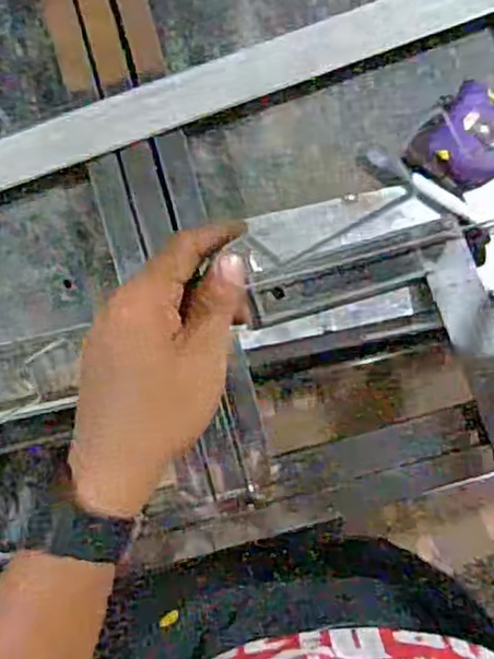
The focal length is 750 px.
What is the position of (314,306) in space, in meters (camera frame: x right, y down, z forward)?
(0.057, -0.019, 0.641)

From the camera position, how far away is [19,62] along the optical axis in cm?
65.9

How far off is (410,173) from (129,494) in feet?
1.392

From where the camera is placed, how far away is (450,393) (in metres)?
0.621

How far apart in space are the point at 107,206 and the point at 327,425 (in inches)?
10.19

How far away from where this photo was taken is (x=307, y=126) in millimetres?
665

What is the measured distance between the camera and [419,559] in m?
0.591

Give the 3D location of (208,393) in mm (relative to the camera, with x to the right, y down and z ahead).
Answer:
(-20, 33, 379)

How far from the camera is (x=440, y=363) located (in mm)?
629

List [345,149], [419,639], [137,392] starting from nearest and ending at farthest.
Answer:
1. [137,392]
2. [419,639]
3. [345,149]

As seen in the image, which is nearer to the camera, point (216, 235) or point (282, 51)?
point (216, 235)

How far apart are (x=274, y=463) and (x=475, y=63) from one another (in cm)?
38.7

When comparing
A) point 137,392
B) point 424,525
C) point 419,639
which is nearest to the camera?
point 137,392

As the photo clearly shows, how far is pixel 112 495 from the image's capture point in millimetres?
352

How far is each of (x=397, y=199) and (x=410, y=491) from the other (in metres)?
0.249

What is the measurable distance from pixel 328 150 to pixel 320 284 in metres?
0.120

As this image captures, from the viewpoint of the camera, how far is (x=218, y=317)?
0.385 meters

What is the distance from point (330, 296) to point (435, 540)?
8.62 inches

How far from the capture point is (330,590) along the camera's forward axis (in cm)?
58.4

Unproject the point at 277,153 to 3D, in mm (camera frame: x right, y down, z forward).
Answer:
(26, -150, 659)

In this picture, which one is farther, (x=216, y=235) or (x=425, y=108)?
(x=425, y=108)

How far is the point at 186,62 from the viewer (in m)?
0.664

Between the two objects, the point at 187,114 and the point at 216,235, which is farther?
the point at 187,114
